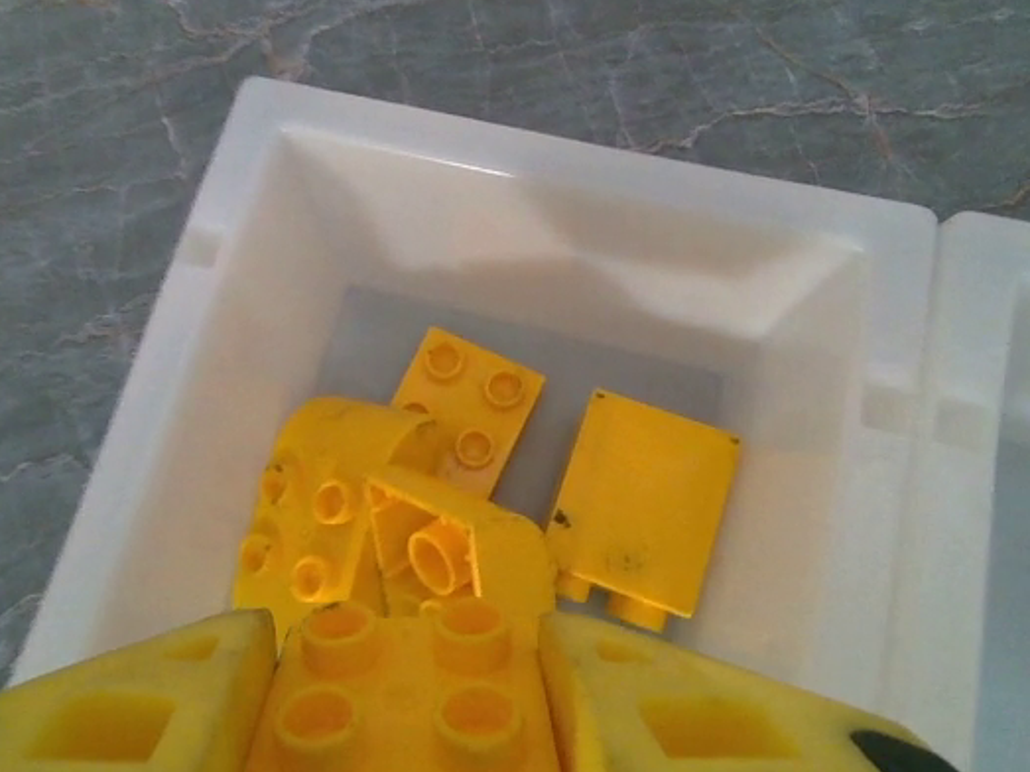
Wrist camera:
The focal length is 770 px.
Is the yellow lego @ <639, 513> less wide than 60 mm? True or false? True
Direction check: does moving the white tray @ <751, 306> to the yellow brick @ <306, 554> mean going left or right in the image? Left
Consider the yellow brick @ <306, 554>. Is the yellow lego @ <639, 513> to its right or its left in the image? Right
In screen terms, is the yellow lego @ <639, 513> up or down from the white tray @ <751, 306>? Down
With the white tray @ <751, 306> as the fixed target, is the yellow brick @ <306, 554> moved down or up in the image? Up
